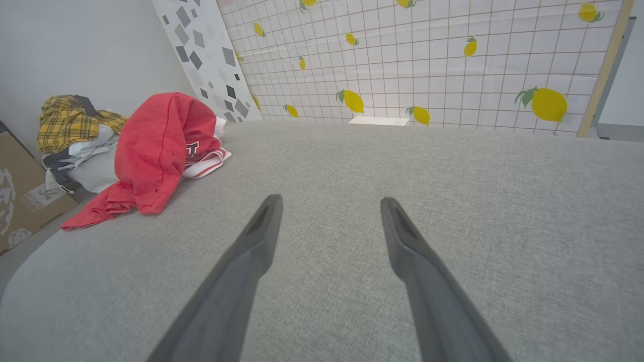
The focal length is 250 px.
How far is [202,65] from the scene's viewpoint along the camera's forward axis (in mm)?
1325

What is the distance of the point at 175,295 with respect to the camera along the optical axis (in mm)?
205

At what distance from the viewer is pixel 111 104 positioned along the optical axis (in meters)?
1.525

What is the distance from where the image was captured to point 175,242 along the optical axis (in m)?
0.258

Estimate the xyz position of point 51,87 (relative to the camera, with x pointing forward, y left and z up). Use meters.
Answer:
(1.281, 1.491, 0.504)

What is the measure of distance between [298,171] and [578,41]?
2.330ft

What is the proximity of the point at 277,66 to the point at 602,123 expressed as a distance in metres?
1.056

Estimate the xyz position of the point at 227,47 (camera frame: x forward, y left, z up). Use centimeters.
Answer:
(113.8, 44.2, 61.2)

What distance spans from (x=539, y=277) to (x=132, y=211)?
438 mm

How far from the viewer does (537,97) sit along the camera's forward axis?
0.634 metres

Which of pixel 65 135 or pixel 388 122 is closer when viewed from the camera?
pixel 388 122

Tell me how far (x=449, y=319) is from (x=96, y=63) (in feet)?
6.722

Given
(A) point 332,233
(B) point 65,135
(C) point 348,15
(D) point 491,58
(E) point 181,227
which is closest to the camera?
(A) point 332,233

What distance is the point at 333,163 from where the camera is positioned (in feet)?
1.016

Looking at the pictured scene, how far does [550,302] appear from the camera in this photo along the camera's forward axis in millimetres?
136

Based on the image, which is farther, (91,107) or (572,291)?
(91,107)

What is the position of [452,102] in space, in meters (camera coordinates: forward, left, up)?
(0.760, -0.397, 0.236)

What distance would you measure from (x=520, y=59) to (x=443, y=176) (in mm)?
604

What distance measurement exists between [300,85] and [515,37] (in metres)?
0.727

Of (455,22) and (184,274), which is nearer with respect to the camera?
(184,274)

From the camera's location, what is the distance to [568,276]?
0.476 ft

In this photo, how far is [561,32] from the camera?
0.539 m

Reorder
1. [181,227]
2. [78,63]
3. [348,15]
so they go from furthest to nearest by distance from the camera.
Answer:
[78,63], [348,15], [181,227]
